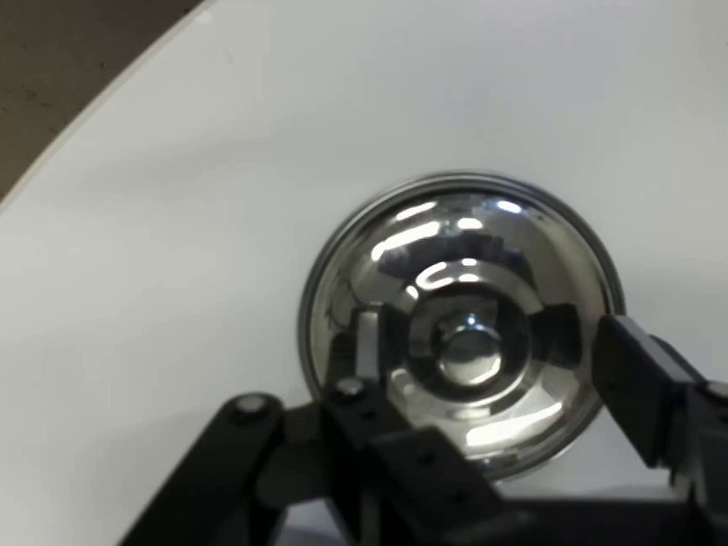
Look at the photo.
Question: Give a pixel on the lid, and its distance along the optical axis in mm.
Answer: <460, 231>, 180 mm

